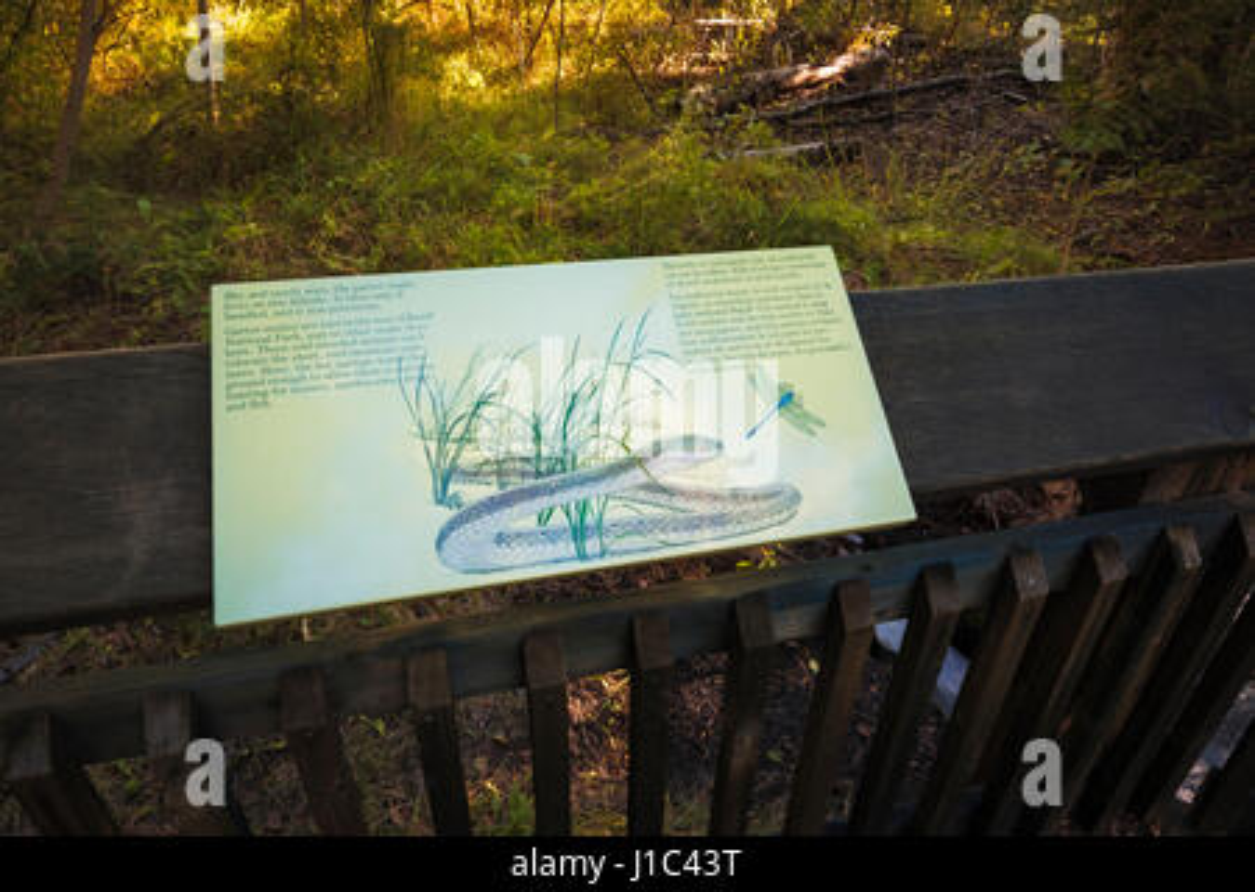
From where this photo was taken, how far away is the interpretive sign? A rough figure will do. Tell me briefly.
The camera sees the interpretive sign at a depth of 80 centimetres.

If you measured the interpretive sign with a tape, what would you get along its longest side? A rough figure will do. Tell me briefly.
The object referred to as the interpretive sign is roughly 60 centimetres long.

